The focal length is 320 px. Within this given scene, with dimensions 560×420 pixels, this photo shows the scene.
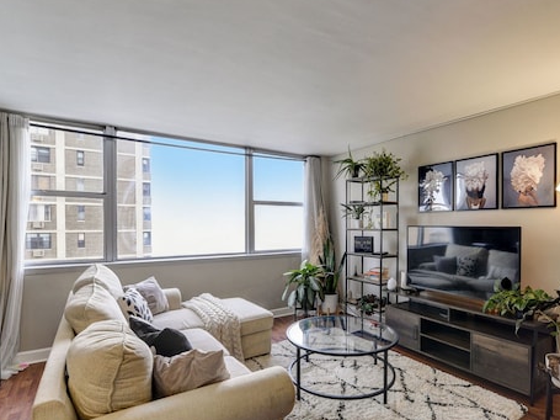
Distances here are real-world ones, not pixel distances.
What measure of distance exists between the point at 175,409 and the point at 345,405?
1.42 m

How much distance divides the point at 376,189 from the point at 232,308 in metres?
2.05

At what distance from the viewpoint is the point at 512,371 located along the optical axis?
2.17 metres

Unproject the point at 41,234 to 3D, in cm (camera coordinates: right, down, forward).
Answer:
(-236, 26, 346)

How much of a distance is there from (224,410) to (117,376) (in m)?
0.43

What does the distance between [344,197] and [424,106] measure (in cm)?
203

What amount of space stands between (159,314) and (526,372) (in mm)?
3036

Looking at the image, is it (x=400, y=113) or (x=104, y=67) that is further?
(x=400, y=113)

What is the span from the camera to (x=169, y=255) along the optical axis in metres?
4.04

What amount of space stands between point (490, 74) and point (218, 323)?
2914 millimetres

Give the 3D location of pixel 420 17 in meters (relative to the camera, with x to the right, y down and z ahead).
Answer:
(0.72, -0.97, 1.62)

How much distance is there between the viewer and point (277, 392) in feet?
4.50

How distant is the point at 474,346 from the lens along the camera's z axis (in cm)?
241

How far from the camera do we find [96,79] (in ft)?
8.33

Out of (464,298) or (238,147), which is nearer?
(464,298)

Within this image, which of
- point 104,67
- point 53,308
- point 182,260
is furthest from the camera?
point 182,260

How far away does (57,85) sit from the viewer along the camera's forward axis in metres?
2.68

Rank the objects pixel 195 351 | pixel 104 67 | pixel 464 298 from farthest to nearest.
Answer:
pixel 464 298
pixel 104 67
pixel 195 351

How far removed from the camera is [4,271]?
3.13 meters

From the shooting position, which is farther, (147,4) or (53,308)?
(53,308)

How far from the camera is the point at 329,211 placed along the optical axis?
4.98 meters

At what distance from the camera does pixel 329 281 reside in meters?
4.40

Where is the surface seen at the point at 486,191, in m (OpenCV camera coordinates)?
(1.98, -0.17, 2.88)
